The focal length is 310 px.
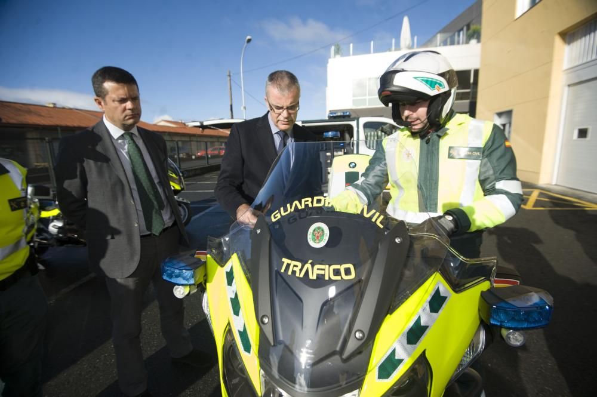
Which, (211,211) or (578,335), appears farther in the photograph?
(211,211)

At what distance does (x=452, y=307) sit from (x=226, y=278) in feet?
2.84

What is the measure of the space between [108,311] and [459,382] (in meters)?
3.46

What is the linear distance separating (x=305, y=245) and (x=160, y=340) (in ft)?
8.03

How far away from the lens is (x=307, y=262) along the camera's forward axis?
105 cm

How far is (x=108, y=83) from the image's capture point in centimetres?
199

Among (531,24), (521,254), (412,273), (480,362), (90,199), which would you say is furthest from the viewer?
(531,24)

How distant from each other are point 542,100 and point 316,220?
42.0 feet

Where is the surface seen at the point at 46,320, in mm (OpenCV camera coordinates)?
(-1516, 732, 1847)

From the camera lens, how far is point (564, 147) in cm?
989

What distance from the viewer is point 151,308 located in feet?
11.2

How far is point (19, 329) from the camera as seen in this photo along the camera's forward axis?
1.70m

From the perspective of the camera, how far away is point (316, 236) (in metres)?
1.13

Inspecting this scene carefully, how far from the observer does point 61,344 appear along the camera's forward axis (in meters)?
2.80

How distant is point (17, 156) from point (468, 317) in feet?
38.7

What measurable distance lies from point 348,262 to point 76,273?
4762 mm

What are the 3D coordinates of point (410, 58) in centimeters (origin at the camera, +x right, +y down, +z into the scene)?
(65, -81, 178)

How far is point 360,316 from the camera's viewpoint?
36.5 inches

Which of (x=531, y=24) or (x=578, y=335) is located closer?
(x=578, y=335)

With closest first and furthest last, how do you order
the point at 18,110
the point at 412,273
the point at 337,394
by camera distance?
1. the point at 337,394
2. the point at 412,273
3. the point at 18,110

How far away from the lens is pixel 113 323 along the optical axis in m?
2.08

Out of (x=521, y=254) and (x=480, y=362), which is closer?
(x=480, y=362)

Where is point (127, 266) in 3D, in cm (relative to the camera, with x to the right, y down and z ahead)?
(-114, 45, 205)
